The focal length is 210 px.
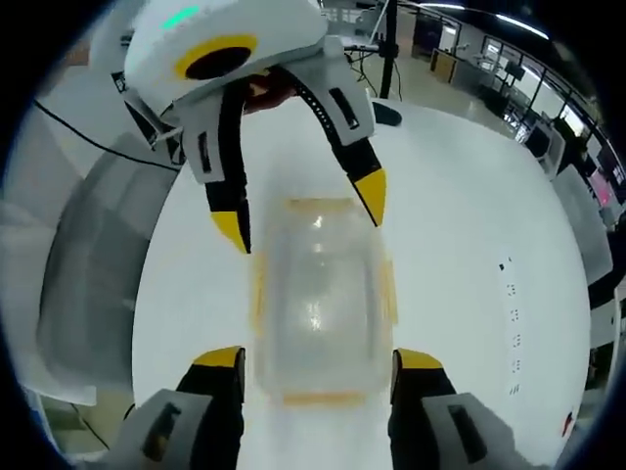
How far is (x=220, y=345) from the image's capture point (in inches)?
8.21

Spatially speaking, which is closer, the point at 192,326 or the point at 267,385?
the point at 267,385

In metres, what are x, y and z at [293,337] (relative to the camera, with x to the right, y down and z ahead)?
(-0.023, 0.098, 0.213)

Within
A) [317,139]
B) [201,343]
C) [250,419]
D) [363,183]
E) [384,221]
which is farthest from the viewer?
[317,139]

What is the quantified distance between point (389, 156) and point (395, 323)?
0.283 metres

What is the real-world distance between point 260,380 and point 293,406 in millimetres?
48

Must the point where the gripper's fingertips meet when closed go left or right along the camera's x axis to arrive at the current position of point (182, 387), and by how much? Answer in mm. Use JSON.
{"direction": "left", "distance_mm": 66}

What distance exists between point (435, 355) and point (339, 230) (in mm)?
204

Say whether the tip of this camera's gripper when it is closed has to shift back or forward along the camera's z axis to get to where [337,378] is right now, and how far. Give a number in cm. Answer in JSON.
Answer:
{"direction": "forward", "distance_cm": 6.3}

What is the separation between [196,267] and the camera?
252mm

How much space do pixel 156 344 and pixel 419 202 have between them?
0.444m

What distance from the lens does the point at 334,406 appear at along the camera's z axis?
176 mm

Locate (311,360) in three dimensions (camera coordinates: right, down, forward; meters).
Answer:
(-0.003, 0.121, 0.201)

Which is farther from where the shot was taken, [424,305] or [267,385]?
[424,305]

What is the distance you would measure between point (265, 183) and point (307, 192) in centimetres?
7.2

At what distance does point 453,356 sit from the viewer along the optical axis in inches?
7.38

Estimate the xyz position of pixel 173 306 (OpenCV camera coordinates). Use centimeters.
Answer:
(-19.5, 8.0, 22.8)

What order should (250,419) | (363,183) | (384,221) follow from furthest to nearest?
1. (384,221)
2. (250,419)
3. (363,183)

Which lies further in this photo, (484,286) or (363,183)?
(484,286)

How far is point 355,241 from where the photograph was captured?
0.259 metres

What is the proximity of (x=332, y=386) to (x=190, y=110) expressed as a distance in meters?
0.267

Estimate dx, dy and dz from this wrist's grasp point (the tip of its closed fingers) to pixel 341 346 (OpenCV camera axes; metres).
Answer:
(0.019, 0.051, 0.079)

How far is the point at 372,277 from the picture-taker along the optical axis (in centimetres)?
23.9

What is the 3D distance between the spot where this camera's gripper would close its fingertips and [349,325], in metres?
0.097

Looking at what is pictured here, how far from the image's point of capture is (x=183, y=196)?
1.024 ft

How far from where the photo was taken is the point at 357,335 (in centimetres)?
21.1

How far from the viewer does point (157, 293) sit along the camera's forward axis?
0.236m
